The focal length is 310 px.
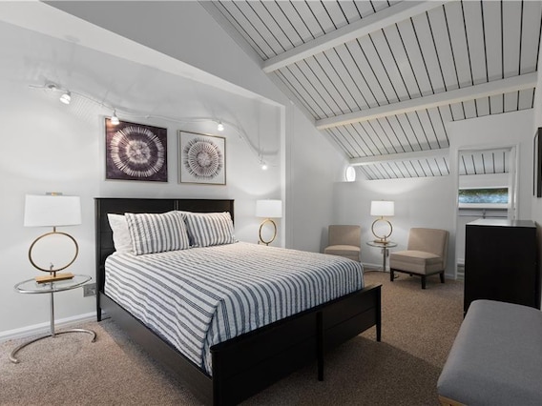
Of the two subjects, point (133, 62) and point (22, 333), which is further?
point (133, 62)

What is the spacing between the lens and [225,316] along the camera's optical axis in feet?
5.36

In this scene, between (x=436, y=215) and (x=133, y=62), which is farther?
(x=436, y=215)

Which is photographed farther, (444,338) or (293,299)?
(444,338)

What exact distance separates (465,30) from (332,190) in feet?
10.8

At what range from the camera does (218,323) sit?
1.61m

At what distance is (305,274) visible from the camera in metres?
2.15

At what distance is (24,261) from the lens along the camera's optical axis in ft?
9.13

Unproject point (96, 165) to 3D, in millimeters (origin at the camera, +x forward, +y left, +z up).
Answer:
(3193, 1764, 382)

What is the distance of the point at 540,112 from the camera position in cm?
306

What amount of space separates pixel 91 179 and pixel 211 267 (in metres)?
1.73

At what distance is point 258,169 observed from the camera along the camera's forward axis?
474 centimetres

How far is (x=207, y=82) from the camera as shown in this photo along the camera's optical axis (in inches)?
159

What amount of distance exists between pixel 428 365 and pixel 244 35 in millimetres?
4296

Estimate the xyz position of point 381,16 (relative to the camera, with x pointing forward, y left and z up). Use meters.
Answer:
(3.33, -1.20, 2.03)

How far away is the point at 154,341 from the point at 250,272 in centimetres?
75

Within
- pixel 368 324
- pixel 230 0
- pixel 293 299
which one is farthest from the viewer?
pixel 230 0

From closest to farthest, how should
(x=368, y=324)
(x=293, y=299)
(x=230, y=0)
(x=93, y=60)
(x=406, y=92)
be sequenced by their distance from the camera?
(x=293, y=299)
(x=368, y=324)
(x=93, y=60)
(x=230, y=0)
(x=406, y=92)

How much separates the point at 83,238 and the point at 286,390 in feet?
7.93

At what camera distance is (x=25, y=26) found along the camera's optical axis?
2743 mm

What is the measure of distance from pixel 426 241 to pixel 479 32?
109 inches

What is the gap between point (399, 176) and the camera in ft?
23.3

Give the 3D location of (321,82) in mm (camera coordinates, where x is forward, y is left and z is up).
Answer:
(4790, -785, 1881)
